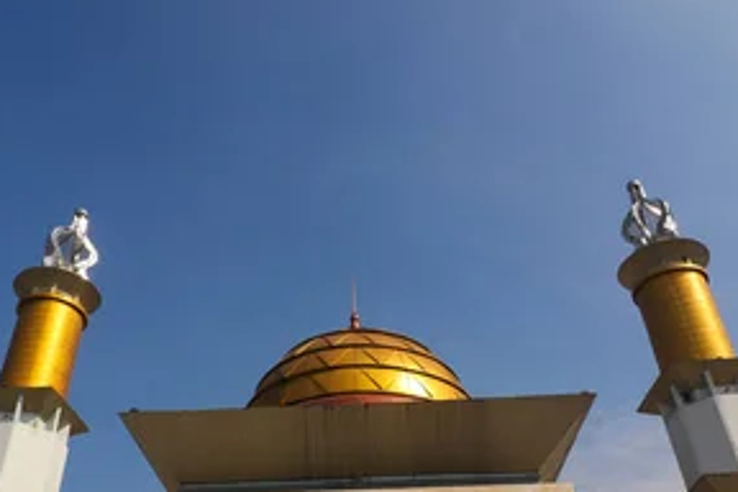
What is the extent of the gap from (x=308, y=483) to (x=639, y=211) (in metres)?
23.9

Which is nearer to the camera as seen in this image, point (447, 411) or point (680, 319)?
point (447, 411)

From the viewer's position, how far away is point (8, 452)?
25.7 m

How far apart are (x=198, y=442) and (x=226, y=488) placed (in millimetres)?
1554

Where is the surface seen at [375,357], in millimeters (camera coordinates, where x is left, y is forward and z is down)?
(-162, 19999, 3254)

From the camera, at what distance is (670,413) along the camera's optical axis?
91.5 ft

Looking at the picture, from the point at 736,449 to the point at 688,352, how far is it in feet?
14.1

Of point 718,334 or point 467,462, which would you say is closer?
point 467,462

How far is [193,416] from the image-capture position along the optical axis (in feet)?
47.4

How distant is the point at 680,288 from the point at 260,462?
21.2 m

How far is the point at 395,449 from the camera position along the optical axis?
1502 cm

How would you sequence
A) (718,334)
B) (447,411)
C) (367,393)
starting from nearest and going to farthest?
(447,411)
(367,393)
(718,334)

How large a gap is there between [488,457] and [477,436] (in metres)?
0.77

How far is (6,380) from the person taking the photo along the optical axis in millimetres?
28430

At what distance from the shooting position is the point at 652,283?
30584mm

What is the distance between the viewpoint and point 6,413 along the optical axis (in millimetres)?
27151

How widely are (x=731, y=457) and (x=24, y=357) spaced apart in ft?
89.4

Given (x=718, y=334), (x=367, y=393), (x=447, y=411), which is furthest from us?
(x=718, y=334)

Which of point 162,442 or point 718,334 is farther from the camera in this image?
point 718,334

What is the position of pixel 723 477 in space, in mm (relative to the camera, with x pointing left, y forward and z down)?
(-11640, 23337, 7772)

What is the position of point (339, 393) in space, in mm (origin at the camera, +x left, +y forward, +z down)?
(789, 18687, 3998)

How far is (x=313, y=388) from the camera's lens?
1913cm

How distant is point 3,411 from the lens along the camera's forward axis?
2722 cm
